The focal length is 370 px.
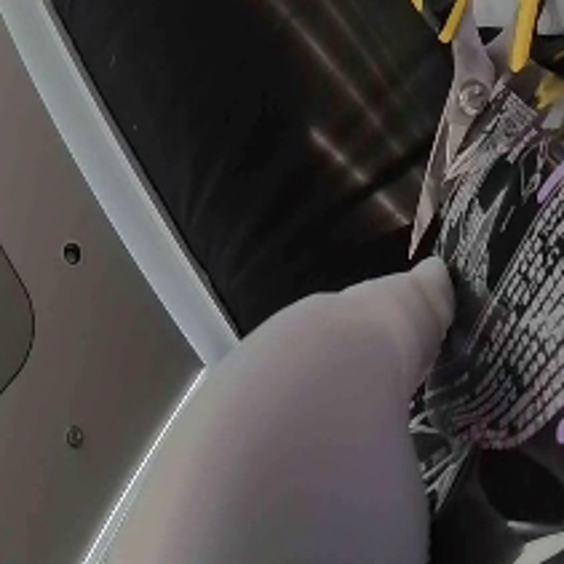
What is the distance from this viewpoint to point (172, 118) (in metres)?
1.348

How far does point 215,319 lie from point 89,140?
0.816 meters

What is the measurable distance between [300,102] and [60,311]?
3.287 feet

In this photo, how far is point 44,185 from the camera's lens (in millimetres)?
1235

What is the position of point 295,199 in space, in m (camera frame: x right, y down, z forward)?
(0.044, -0.241, 1.309)

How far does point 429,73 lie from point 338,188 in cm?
42.7

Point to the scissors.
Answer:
(471,94)

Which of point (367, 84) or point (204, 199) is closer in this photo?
point (367, 84)

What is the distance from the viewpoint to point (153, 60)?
1265 millimetres

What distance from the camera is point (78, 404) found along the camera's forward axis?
1171 millimetres

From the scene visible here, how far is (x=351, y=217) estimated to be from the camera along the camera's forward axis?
1.246 meters

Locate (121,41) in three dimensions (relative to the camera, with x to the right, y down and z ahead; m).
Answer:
(-0.632, -0.744, 1.266)

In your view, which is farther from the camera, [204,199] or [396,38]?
[204,199]

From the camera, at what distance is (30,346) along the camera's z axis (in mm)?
1105

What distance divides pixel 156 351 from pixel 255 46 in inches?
38.10

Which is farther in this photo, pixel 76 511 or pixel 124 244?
pixel 124 244

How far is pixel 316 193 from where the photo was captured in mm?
1263

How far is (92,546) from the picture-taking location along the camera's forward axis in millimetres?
1051
